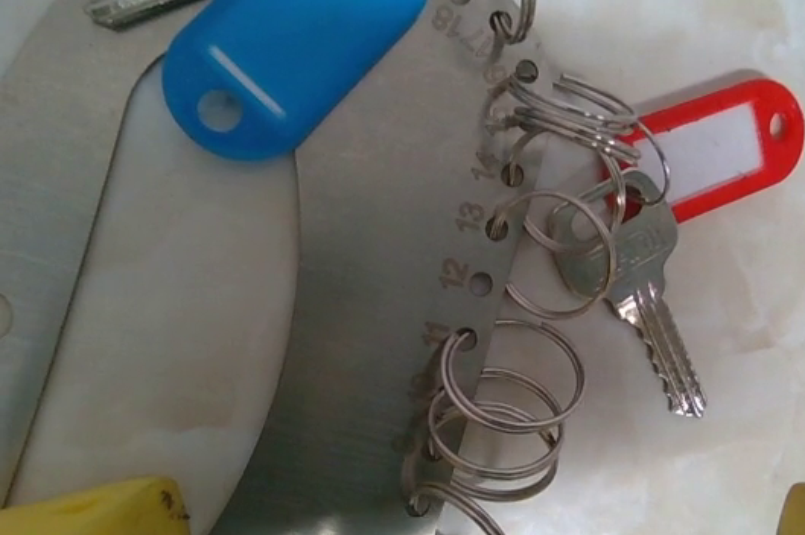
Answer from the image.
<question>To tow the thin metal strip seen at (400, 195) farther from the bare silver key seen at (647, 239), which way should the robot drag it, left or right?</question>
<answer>left</answer>
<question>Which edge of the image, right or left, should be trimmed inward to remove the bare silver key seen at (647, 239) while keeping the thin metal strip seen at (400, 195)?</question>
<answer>right</answer>
